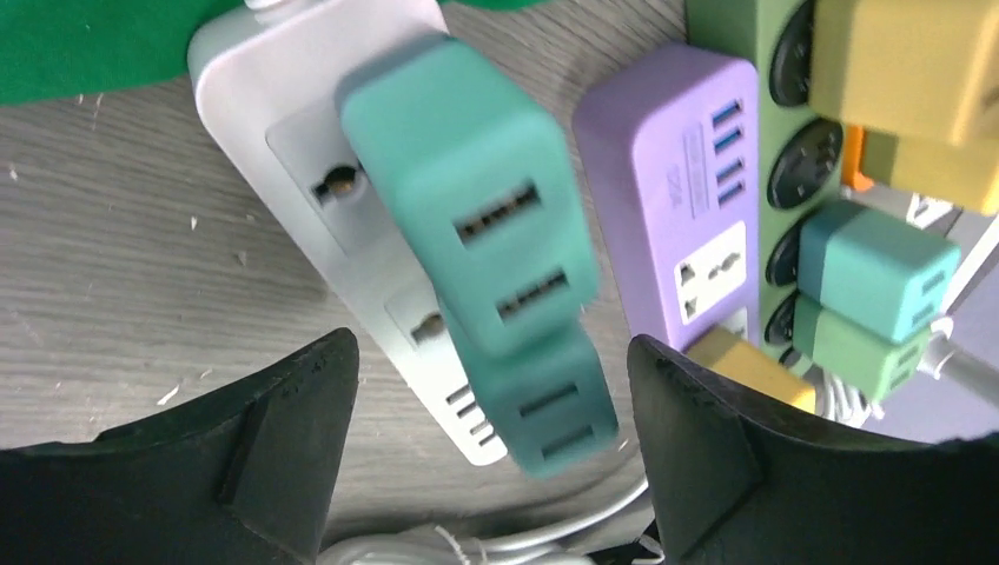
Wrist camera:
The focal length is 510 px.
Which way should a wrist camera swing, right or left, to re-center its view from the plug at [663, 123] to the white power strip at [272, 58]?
left
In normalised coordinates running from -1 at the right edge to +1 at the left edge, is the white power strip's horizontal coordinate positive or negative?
positive
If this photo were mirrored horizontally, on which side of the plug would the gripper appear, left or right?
right
